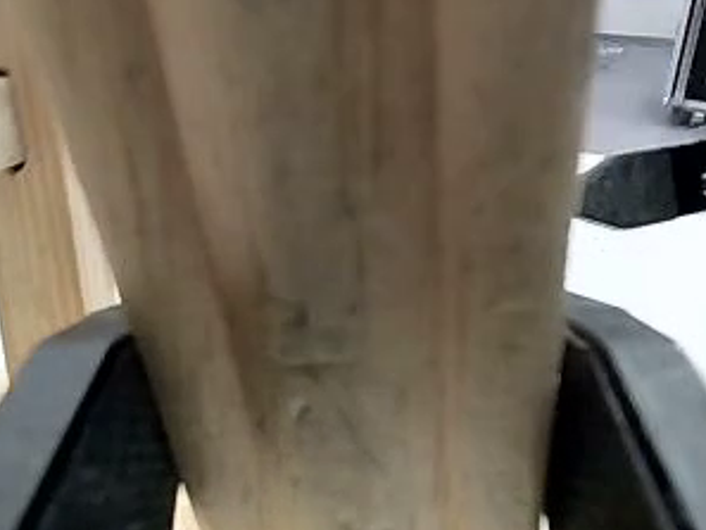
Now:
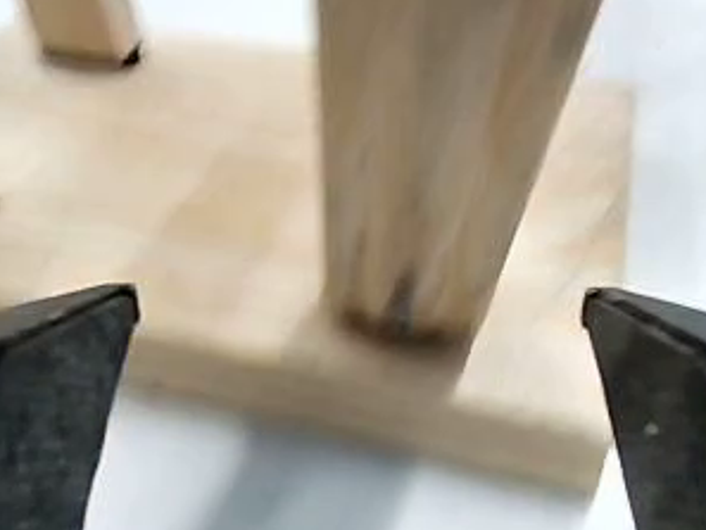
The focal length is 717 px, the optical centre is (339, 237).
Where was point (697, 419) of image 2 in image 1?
on the gripper
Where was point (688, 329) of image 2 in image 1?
on the gripper
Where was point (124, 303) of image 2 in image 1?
on the gripper
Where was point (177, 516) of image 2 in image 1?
out of view
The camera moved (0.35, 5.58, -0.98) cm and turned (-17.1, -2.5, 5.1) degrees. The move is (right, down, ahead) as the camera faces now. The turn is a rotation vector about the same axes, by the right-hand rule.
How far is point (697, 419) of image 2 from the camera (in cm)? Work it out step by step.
In image 1: it moves with the camera, so can't triangulate
Depth by eye ≈ 7.0 cm
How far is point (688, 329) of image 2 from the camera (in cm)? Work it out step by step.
In image 1: it moves with the camera, so can't triangulate
Depth by eye ≈ 7.5 cm
